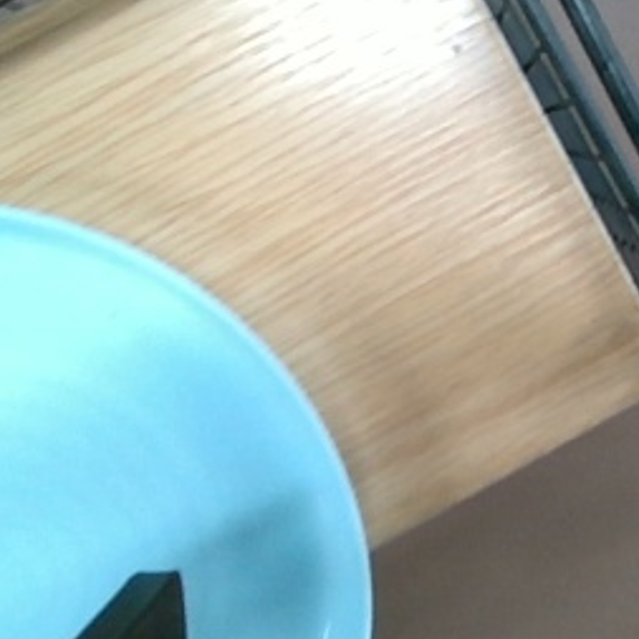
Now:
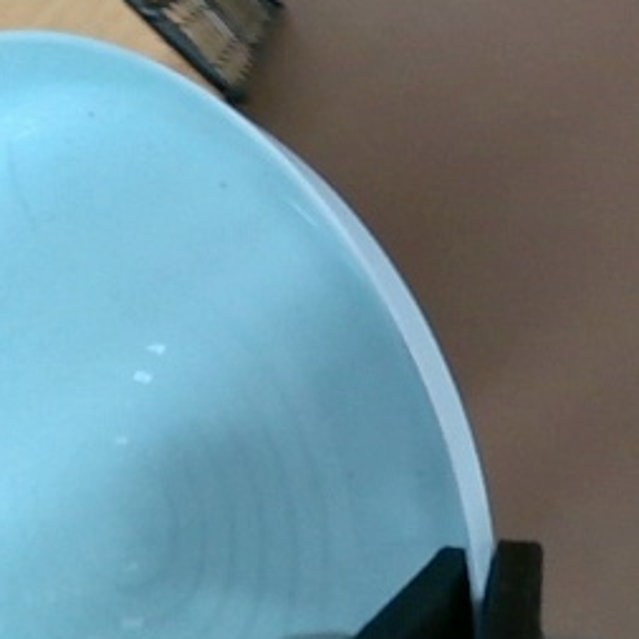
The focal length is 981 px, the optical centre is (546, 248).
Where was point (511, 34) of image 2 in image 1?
out of view
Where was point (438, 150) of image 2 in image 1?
out of view
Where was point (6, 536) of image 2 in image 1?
out of view
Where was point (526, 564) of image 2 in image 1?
on the gripper
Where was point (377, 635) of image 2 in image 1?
on the gripper
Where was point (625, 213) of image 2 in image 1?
out of view
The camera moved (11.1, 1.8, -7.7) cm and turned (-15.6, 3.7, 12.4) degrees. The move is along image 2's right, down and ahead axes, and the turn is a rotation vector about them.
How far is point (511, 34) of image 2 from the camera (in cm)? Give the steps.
In image 1: out of view, so can't triangulate
Depth ≈ 49.9 cm
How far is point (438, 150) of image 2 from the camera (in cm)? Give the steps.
In image 1: out of view, so can't triangulate
Depth ≈ 51.2 cm
